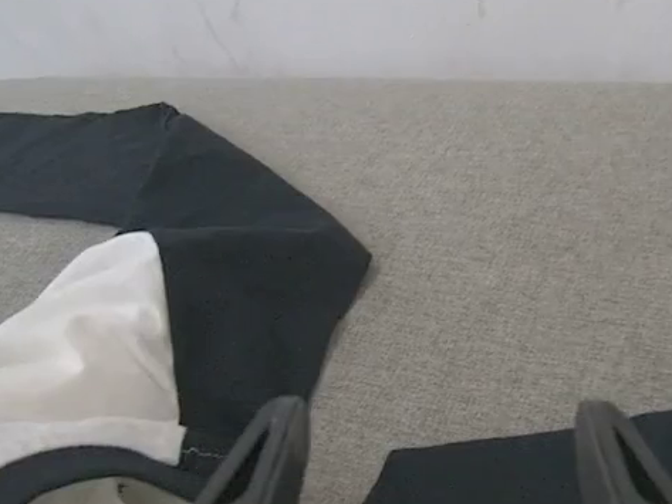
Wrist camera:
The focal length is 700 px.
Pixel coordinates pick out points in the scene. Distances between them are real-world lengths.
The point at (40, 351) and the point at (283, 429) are 18.8 centimeters apart.
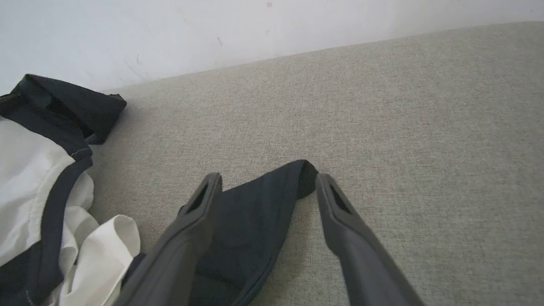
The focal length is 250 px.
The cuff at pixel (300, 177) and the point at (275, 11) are 39.0 centimeters apart.
